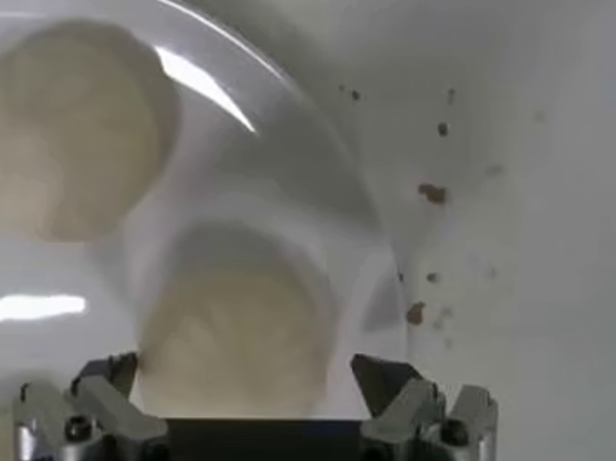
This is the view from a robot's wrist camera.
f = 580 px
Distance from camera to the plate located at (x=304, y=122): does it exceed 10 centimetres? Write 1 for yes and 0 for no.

1

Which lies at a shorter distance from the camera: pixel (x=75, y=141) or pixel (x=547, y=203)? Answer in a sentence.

Comparing how far pixel (x=75, y=141) and pixel (x=547, y=203) are from the camera, the nearer is pixel (x=75, y=141).

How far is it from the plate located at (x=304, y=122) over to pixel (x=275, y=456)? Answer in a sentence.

A straight line from the plate located at (x=304, y=122) to pixel (x=275, y=456) would be 14.2 centimetres long.

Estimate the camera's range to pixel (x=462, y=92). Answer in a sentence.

The depth of pixel (x=462, y=92) is 28.3 centimetres.

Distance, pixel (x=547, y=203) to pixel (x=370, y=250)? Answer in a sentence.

From pixel (x=547, y=203) to pixel (x=370, y=250) it is 9.6 centimetres.

